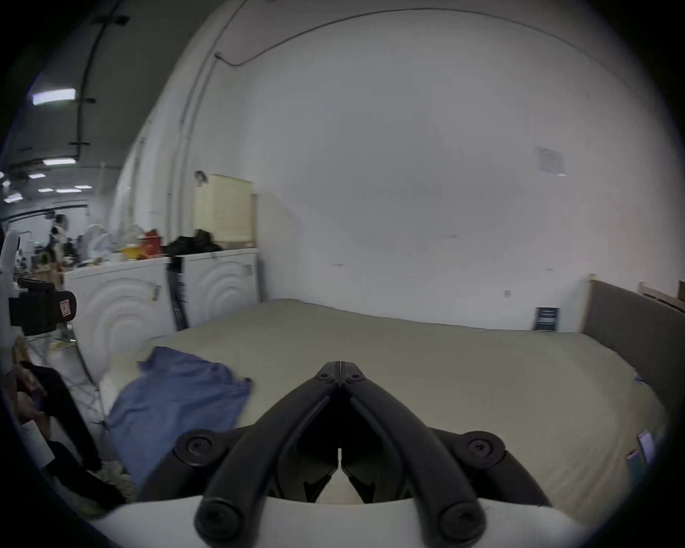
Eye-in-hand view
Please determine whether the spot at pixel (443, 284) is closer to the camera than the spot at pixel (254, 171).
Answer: yes
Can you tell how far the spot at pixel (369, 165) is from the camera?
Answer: 108.8 centimetres
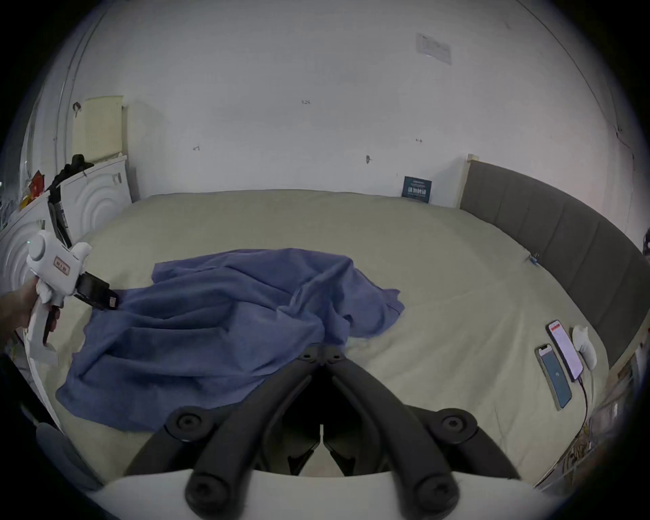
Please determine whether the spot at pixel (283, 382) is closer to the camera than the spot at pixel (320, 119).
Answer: yes
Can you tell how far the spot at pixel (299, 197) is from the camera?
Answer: 76.4 centimetres
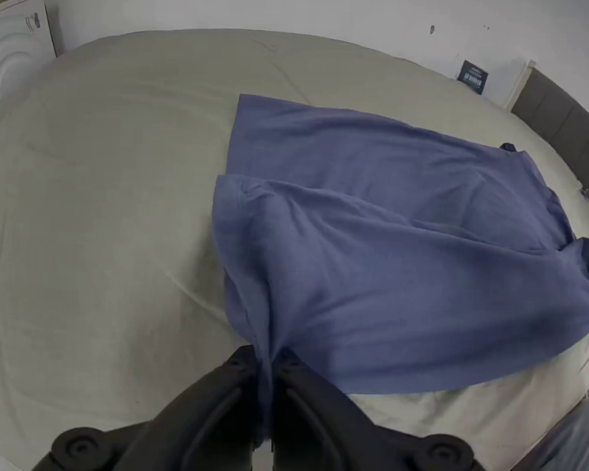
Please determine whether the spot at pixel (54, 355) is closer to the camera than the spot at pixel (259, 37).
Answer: yes
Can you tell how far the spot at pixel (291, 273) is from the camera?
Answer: 13.1 centimetres
